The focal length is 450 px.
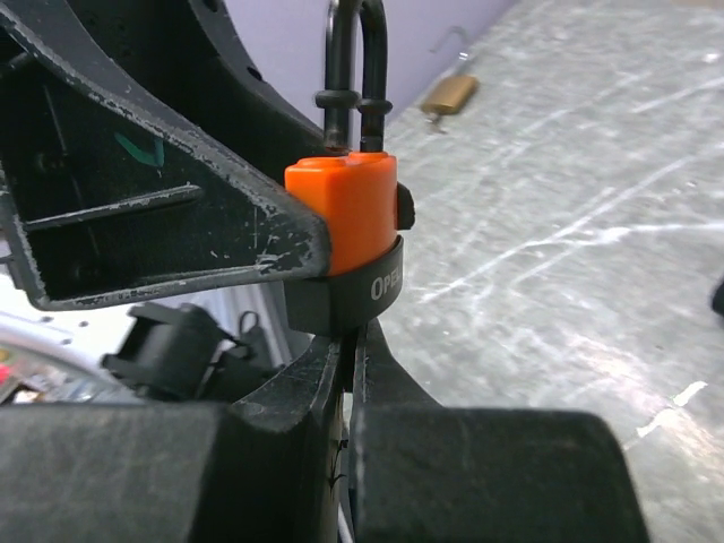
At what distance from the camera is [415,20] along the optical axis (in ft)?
2.022

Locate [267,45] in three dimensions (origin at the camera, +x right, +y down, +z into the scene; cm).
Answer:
(-13.2, -28.7, 56.7)

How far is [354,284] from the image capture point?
11.3cm

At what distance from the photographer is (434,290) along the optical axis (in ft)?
1.338

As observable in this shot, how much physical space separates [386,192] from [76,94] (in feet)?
0.269

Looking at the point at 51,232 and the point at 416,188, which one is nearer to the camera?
the point at 51,232

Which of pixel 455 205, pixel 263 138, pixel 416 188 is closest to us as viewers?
pixel 263 138

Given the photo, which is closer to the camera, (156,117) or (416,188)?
(156,117)

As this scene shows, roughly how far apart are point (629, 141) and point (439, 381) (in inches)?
9.95

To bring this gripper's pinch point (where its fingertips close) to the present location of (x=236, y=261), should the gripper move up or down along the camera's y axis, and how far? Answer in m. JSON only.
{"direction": "up", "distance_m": 0.020}

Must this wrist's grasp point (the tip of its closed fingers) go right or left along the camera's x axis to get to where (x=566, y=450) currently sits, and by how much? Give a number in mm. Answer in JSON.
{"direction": "right", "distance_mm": 19}

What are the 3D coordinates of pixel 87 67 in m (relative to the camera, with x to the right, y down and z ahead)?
(-0.067, -0.048, 0.105)

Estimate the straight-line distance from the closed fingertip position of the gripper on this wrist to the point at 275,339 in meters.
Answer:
0.392

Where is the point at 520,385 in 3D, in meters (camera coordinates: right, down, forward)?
(0.105, 0.081, 0.308)

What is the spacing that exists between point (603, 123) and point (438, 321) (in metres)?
0.231

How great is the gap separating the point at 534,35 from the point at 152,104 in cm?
56.1

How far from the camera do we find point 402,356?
38.8cm

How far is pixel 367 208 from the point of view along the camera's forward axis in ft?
0.361

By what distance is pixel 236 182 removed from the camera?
0.101 metres

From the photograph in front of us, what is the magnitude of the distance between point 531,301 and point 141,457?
0.339 m

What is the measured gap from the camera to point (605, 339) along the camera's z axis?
290 millimetres

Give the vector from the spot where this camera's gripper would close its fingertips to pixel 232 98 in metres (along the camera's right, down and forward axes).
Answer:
(-0.043, -0.078, 0.006)

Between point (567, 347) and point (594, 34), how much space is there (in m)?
0.365

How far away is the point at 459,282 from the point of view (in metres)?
0.395

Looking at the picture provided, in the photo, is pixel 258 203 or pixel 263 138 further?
pixel 263 138

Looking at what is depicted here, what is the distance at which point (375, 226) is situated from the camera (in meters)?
0.114

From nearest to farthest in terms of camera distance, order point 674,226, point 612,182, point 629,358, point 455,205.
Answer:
point 629,358 < point 674,226 < point 612,182 < point 455,205
